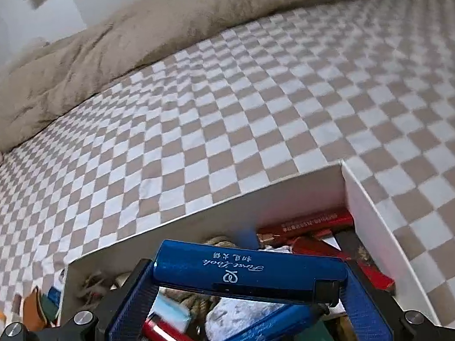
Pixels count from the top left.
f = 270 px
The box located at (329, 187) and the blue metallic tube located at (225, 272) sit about 5 in from each other.
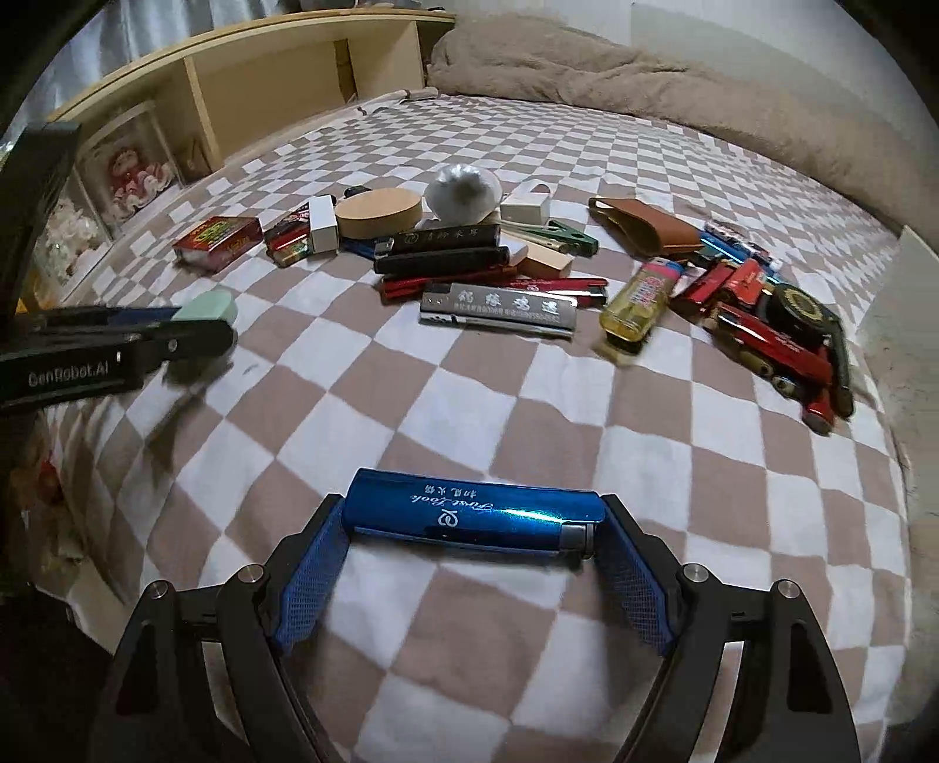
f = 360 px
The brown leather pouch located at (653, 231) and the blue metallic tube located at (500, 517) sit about 8 in from each other.
